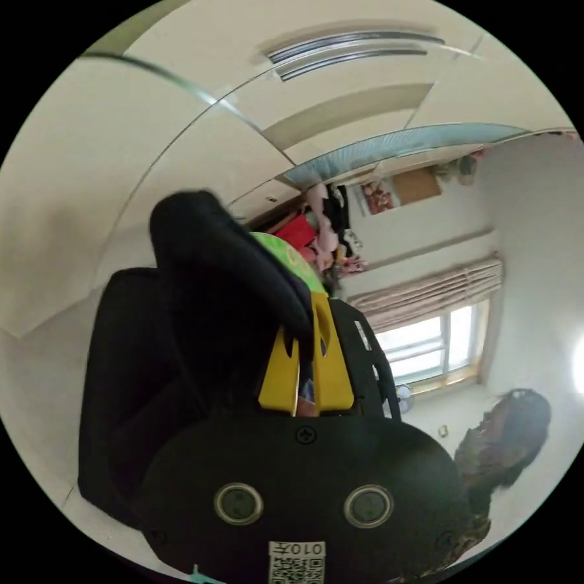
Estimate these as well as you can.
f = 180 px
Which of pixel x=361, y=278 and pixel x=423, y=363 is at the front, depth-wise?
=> pixel x=361, y=278
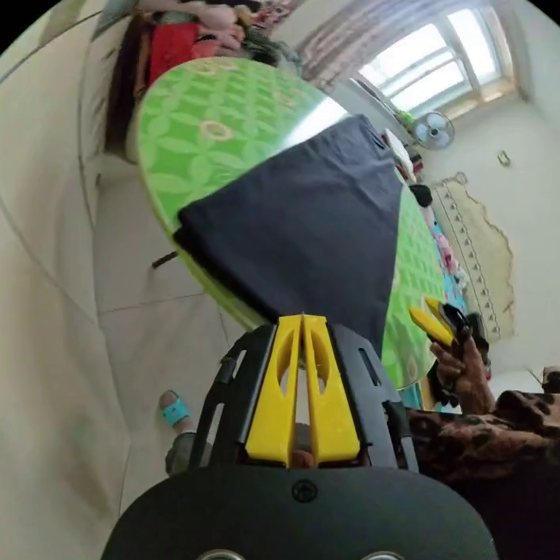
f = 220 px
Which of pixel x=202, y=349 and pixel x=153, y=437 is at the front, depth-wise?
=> pixel x=153, y=437
